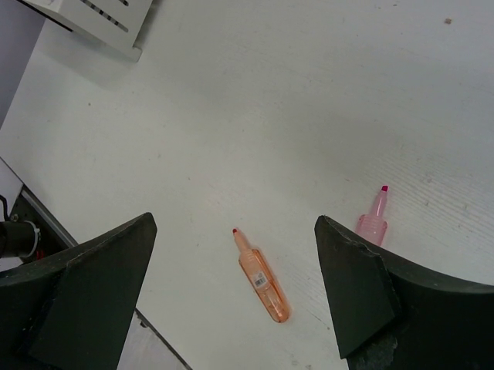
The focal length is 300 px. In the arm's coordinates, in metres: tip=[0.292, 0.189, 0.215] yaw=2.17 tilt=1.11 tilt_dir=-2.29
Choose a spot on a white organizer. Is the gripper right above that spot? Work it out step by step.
White organizer: at (113, 22)
Spot straight below the gripper: (323, 232)
Gap right in the image ~ -0.276 m
Gap up in the image ~ 0.300 m
Image right, in the arm's axes = (cos(yaw), sin(yaw)) = (cos(2.17), sin(2.17)) = (-0.564, 0.826)
Image up, in the arm's axes = (-sin(yaw), cos(yaw)) = (-0.826, -0.564)
Move = gap right * image right + gap up * image up = -0.276 * (-0.564, 0.826) + 0.300 * (-0.826, -0.564) = (-0.092, -0.397) m
New position = tip + move = (0.292, 0.189) + (-0.092, -0.397) = (0.200, -0.208) m
Distance to move = sqrt((-0.092)**2 + (-0.397)**2) = 0.408 m
Lined up (within 0.02 m)? 0.408 >= 0.02, so no
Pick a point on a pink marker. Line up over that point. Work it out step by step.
Pink marker: at (371, 227)
Spot straight below the gripper: (323, 232)
Gap right in the image ~ 0.049 m
Gap up in the image ~ 0.005 m
Image right, in the arm's axes = (cos(yaw), sin(yaw)) = (cos(2.17), sin(2.17)) = (-0.564, 0.826)
Image up, in the arm's axes = (-sin(yaw), cos(yaw)) = (-0.826, -0.564)
Move = gap right * image right + gap up * image up = 0.049 * (-0.564, 0.826) + 0.005 * (-0.826, -0.564) = (-0.032, 0.038) m
New position = tip + move = (0.292, 0.189) + (-0.032, 0.038) = (0.260, 0.227) m
Distance to move = sqrt((-0.032)**2 + 0.038**2) = 0.050 m
Lined up before the move (within 0.02 m)? 0.050 >= 0.02, so no
